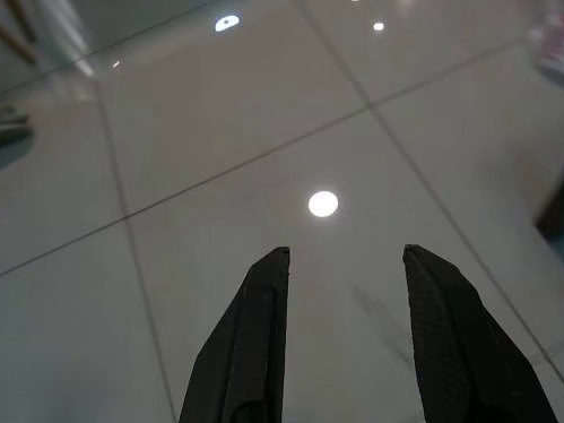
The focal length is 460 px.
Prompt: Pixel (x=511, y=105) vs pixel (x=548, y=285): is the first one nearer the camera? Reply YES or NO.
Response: NO

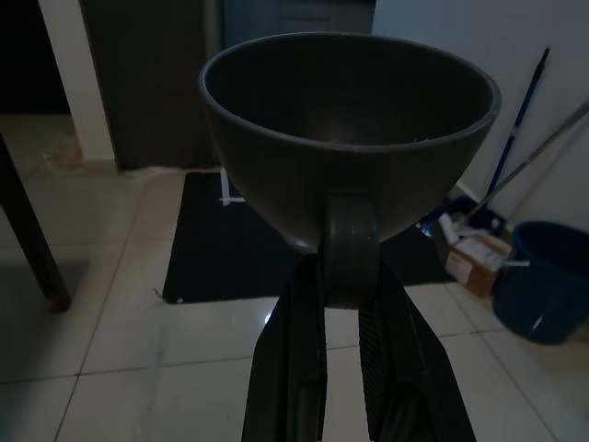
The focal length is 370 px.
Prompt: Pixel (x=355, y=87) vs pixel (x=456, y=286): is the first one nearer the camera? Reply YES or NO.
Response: YES

